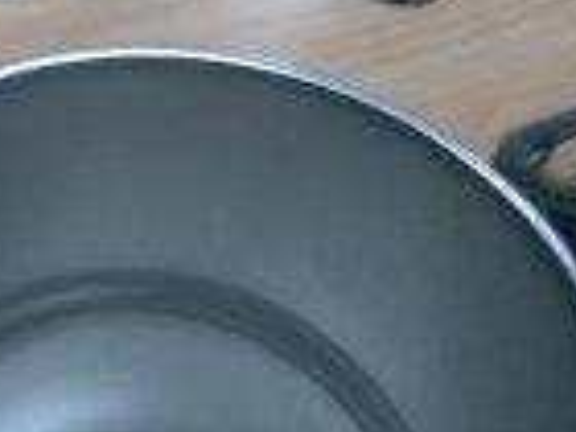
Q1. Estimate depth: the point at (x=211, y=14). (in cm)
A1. About 44.0 centimetres from the camera.

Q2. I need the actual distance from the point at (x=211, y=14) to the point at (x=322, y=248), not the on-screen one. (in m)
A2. About 0.355 metres apart.

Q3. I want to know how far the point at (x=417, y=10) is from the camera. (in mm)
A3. Its depth is about 476 millimetres.

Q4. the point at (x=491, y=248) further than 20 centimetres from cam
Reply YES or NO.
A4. NO

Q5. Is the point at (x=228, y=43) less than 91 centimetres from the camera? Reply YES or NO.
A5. YES

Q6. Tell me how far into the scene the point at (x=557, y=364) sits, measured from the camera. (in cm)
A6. Close to 8.6 centimetres.

